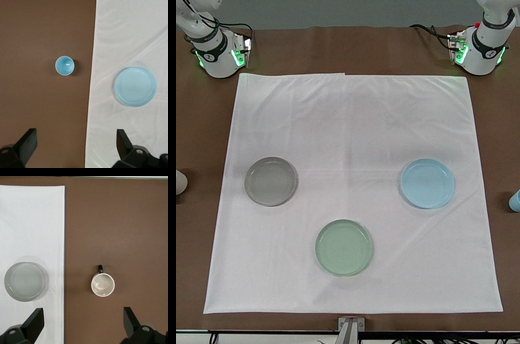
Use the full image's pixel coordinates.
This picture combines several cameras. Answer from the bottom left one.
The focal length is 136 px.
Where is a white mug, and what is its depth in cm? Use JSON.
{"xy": [103, 284], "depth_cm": 62.1}
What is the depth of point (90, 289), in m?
0.630
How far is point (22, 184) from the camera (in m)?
0.613
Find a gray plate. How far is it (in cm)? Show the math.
Location: (24, 281)
Endpoints: (4, 282), (44, 282)
Span in the image = 44 − 4 = 40 px
Actual span ≈ 18.9 cm
Distance = focal length × actual span / span in the image = 136 × 18.9 / 40 = 64.3 cm
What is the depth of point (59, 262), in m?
0.624
